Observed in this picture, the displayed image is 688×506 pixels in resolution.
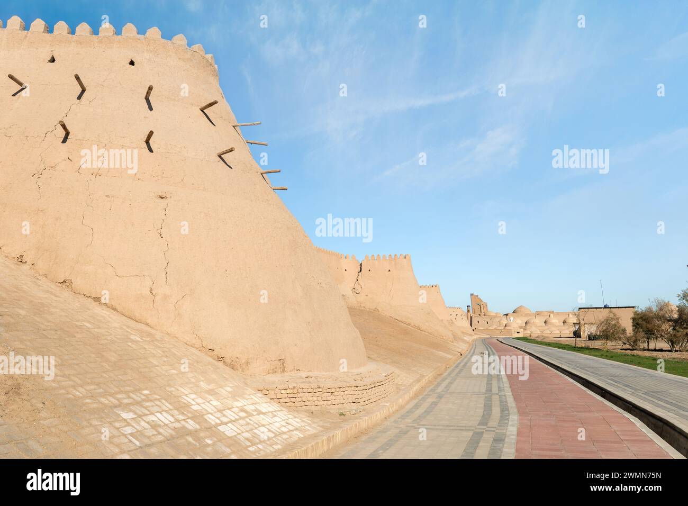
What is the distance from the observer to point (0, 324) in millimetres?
5414

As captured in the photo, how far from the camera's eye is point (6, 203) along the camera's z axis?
325 inches

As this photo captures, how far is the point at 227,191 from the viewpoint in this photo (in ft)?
33.0

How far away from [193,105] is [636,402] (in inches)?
486

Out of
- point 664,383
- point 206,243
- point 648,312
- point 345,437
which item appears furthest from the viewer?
point 648,312

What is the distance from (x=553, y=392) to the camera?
12125 millimetres

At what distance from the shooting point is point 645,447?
6.43 meters

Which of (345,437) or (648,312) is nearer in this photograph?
(345,437)

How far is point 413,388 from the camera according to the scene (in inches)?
508

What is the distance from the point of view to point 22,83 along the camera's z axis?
9891 millimetres

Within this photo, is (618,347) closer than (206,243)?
No

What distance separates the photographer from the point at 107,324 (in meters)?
6.90

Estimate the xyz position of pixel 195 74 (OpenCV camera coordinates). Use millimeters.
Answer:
(-4097, -4915, 11812)

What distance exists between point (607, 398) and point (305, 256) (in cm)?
849

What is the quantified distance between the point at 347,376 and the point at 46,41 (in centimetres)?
1108

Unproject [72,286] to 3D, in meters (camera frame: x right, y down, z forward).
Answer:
(-4.88, 0.60, 7.69)

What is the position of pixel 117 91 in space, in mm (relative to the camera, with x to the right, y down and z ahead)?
(-5389, -3851, 10195)

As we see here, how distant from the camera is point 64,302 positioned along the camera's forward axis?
7.00m

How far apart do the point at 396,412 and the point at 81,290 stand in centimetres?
727

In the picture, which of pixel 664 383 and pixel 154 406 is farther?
pixel 664 383

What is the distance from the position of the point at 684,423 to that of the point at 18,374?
931 cm

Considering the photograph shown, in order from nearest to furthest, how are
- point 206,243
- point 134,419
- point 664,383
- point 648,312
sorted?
point 134,419 → point 206,243 → point 664,383 → point 648,312

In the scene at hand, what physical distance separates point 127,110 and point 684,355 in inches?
1360
